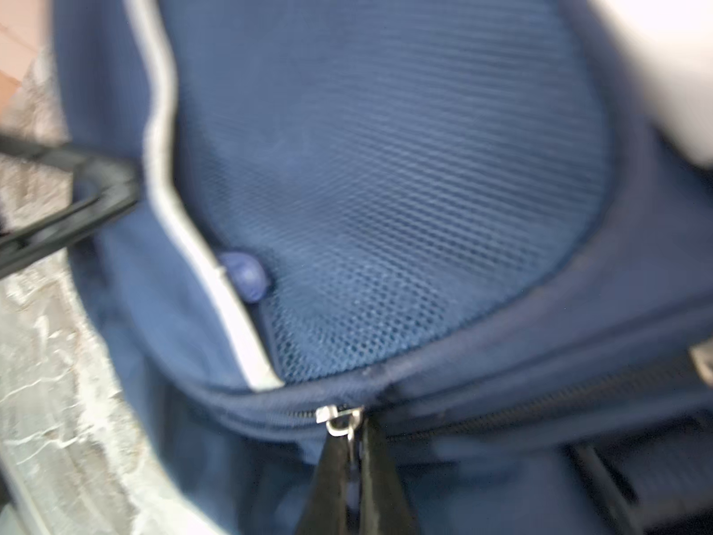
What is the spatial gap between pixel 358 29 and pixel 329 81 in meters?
0.01

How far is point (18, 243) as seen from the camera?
10.1 centimetres

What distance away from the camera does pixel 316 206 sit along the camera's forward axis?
8.1cm

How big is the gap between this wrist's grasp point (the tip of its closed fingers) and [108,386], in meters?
0.23

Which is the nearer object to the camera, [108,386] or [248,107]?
[248,107]

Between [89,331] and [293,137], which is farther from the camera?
[89,331]

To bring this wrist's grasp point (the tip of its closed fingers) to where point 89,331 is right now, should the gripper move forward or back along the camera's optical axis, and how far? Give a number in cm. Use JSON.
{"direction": "forward", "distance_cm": 15.2}

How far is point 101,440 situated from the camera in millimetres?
221

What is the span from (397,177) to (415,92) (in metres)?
0.02

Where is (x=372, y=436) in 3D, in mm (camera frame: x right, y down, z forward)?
(4, 42, 81)

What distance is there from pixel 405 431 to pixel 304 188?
0.248ft

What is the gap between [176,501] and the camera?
19.1 centimetres

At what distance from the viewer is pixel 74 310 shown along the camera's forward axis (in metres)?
0.26

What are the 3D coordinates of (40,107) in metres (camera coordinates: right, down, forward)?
(-0.380, -0.180, 0.350)

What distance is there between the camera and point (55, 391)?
0.810 feet

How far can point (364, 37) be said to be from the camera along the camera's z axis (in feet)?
0.25

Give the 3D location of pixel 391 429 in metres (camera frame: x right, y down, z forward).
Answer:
(0.011, 0.047, 0.094)

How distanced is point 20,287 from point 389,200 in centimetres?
40.6

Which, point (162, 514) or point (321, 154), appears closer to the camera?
point (321, 154)

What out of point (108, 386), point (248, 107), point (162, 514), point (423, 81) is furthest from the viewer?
point (108, 386)

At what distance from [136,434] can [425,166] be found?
0.26 m

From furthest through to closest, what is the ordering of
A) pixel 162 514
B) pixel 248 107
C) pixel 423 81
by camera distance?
pixel 162 514, pixel 248 107, pixel 423 81

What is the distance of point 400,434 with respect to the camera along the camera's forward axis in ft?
0.31

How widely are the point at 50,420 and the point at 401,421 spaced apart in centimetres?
31.1

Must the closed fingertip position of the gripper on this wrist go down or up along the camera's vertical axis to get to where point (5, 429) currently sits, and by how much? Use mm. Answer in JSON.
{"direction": "down", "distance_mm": 84}

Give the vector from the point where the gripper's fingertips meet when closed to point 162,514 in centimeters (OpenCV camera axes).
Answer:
(-12.2, 10.0, 9.7)

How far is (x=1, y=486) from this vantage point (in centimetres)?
24.2
